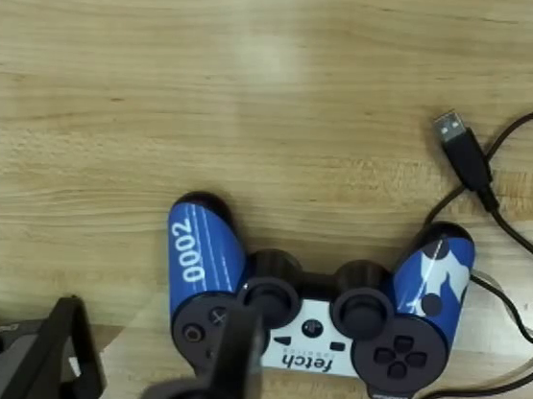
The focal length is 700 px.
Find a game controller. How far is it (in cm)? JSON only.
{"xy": [361, 319], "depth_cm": 32.5}
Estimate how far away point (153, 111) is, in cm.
35.1
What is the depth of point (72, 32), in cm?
33.7
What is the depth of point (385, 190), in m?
0.366
